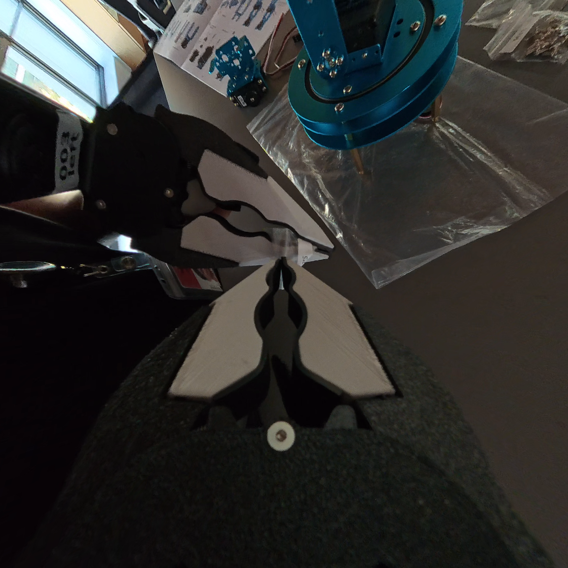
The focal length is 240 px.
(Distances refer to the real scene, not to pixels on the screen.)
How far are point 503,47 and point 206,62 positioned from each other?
0.456m

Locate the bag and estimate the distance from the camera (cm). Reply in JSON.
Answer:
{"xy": [285, 242], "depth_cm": 15.9}

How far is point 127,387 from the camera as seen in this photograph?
0.216ft

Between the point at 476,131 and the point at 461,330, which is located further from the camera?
the point at 476,131

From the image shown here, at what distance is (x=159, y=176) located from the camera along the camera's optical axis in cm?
14.4

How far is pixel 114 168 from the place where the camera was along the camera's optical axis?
142 mm

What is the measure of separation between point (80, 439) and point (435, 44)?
352mm

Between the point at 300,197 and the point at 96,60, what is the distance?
5.319 metres

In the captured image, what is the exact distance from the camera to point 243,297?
0.325 ft

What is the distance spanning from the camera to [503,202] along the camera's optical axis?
171 millimetres

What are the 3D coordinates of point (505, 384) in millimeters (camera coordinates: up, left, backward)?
(-63, -138, -149)

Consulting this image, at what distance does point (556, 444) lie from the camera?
133mm

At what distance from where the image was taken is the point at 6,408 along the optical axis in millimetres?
150

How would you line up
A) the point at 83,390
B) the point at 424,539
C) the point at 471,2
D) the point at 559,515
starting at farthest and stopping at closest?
1. the point at 471,2
2. the point at 83,390
3. the point at 559,515
4. the point at 424,539

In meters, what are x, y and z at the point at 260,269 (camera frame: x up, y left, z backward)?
(0.007, 0.012, -0.118)

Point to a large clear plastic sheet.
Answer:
(430, 200)

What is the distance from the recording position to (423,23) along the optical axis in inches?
6.04

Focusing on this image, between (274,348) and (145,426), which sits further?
(274,348)

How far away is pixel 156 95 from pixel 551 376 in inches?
166.55
